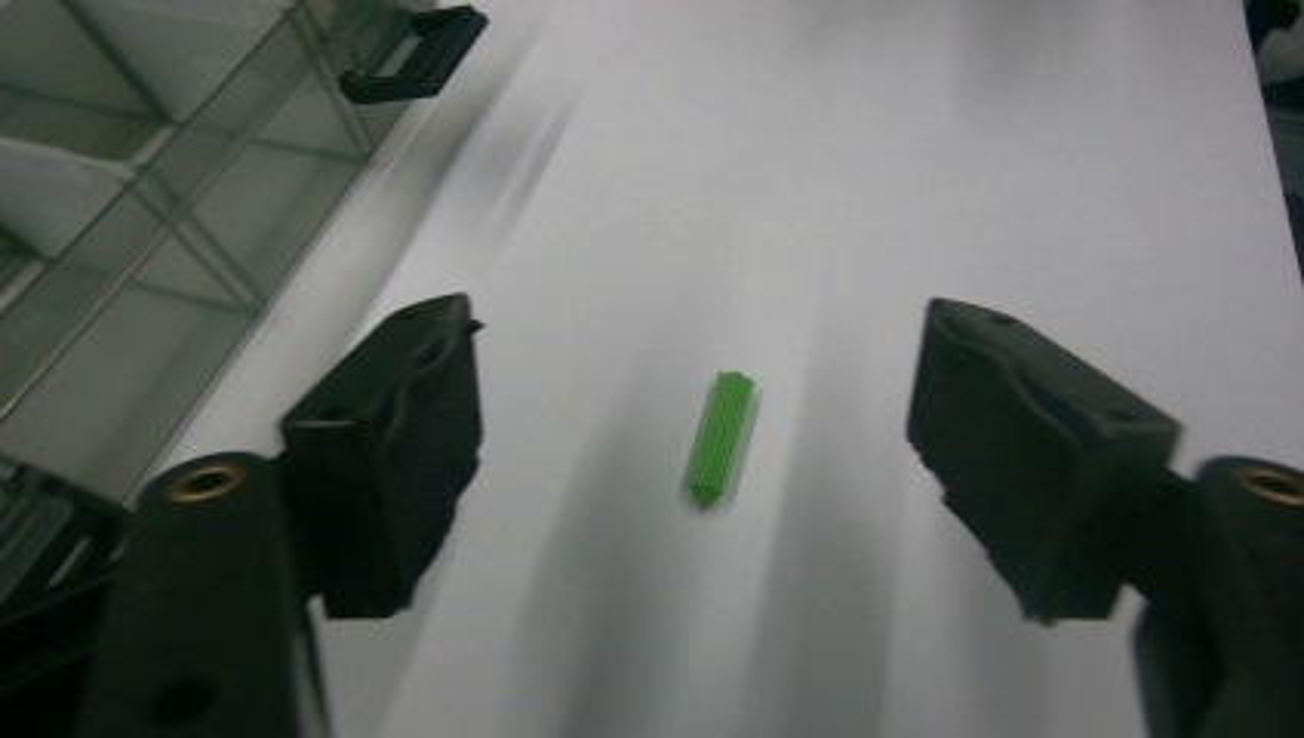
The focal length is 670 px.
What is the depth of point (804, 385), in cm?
13.1
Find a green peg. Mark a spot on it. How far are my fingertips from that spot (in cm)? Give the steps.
Where the fingertips would meet: at (681, 340), depth ≈ 10.8 cm
Green peg: at (718, 441), depth ≈ 12.3 cm
Ahead = object depth - fingertip depth = 12.3 - 10.8 = 1.5 cm
Right of the fingertips ≈ 0.8 cm
Down from the fingertips ≈ 1.8 cm
Total distance = √(ahead² + right² + down²) = √(1.5² + 0.8² + 1.8²) = 2.5 cm
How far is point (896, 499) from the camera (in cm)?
11.9
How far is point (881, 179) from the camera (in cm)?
15.7
